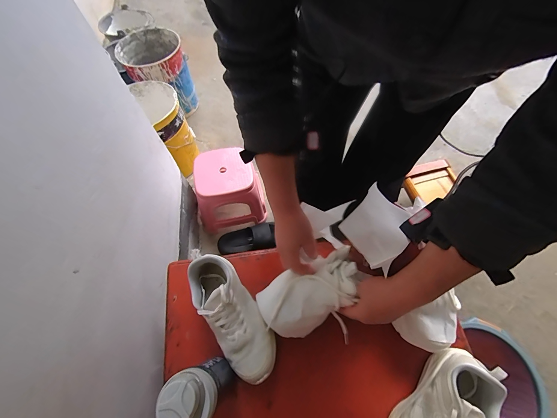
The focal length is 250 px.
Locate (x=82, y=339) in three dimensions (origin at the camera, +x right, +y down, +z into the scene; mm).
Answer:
(-293, 195, 380)

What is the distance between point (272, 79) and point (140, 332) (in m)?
0.57

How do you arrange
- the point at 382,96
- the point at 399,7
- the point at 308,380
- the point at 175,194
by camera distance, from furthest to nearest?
the point at 175,194
the point at 382,96
the point at 308,380
the point at 399,7

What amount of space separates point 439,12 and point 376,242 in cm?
25.0

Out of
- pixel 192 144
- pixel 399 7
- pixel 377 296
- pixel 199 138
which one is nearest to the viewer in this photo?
pixel 399 7

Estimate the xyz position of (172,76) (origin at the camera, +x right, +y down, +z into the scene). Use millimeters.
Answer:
(-517, -642, 1238)

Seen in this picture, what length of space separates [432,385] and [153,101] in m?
1.29

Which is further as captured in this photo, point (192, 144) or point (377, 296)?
point (192, 144)

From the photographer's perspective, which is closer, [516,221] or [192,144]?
[516,221]

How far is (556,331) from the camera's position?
2.996 feet

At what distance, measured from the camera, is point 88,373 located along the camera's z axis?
0.39m

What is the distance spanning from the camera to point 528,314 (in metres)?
0.95

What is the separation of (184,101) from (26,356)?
1328mm

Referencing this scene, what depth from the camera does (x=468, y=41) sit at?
205 millimetres

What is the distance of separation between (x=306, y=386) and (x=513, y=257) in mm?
387

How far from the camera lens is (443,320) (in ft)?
1.46

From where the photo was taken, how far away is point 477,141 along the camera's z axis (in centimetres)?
129.8

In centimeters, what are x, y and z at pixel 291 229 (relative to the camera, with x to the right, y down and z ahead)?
(2.1, 3.3, 41.1)

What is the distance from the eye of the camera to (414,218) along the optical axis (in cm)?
36.4

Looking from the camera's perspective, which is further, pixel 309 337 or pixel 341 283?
pixel 309 337

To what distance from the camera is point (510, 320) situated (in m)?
0.93

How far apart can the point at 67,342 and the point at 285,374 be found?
346 millimetres

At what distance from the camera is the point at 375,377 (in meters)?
0.47
